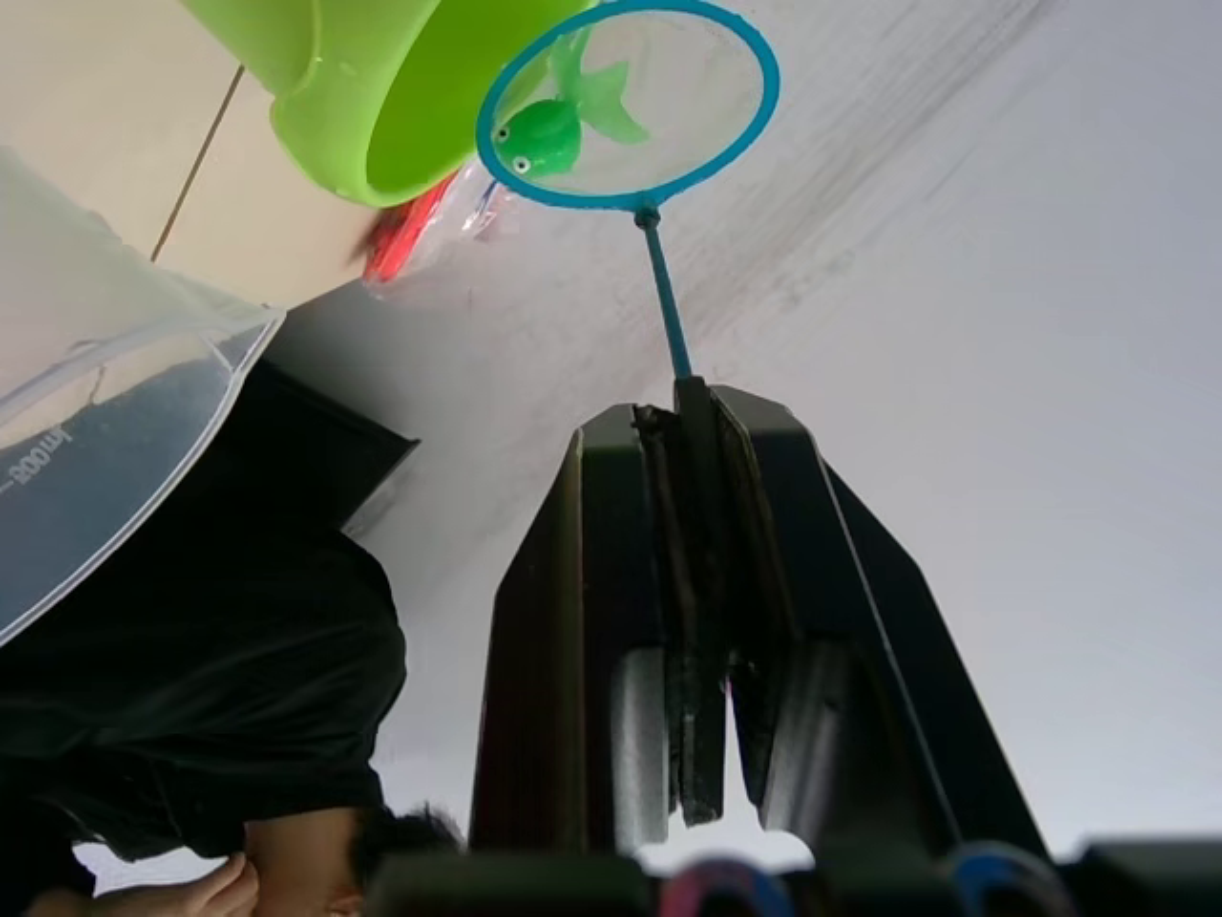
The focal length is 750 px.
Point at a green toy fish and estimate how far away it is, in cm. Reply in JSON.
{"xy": [537, 144], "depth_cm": 16.9}
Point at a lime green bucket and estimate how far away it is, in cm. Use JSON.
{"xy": [379, 85], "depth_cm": 16.1}
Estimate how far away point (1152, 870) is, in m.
0.053
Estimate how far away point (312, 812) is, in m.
0.833
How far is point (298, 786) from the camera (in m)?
0.829
